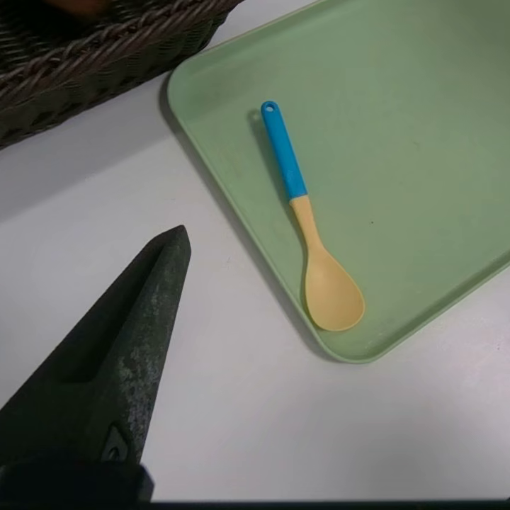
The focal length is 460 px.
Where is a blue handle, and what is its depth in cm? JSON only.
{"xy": [280, 142], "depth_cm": 33.8}
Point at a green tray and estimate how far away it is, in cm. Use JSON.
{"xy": [472, 114], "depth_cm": 39.4}
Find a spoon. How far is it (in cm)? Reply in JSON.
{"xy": [333, 296], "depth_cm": 33.4}
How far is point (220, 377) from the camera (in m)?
0.319
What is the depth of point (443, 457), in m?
0.333
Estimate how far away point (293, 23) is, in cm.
38.0
